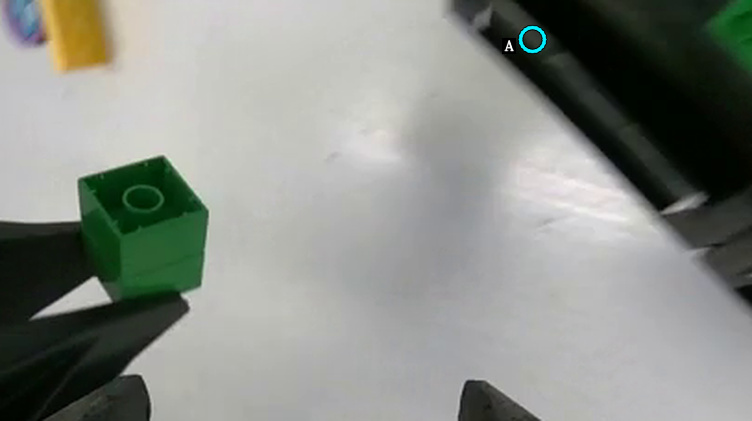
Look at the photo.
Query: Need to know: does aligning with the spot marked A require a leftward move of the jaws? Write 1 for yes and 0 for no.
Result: 0
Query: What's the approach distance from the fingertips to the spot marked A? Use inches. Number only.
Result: 5.1
